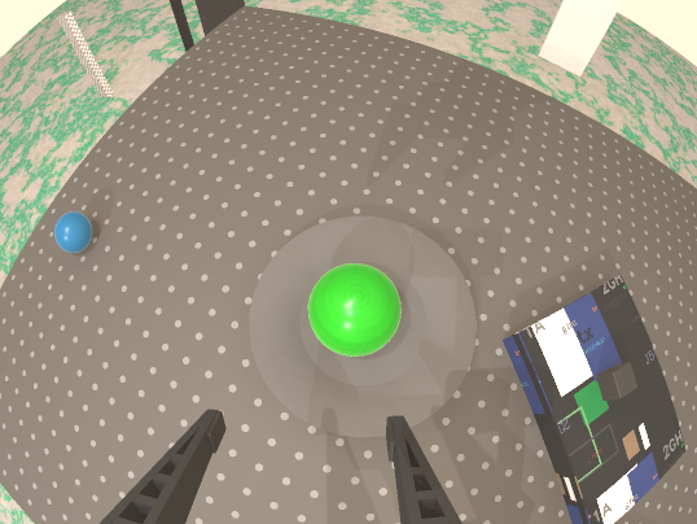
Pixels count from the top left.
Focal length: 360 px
Is the ball at (354, 309) in excess of 10 cm from the lens?

yes

What's the distance to the block at (617, 381) from the camera position?

around 21.9 cm

How far off is the point at (341, 139) from whoever took this picture?

around 36.6 cm

Work out which of the plate at (385, 374) and the point at (461, 8) is closer to the camera.

the plate at (385, 374)

How far away from the viewer does the book at (588, 427) sit?

around 22.8 cm

i need the depth for the point at (83, 127)

around 155.1 cm

From the camera's point of view, which is nearer: the point at (481, 424) or the point at (110, 62)?

the point at (481, 424)

Distance, the point at (461, 8) to the book at (588, 427)?

around 278.7 cm

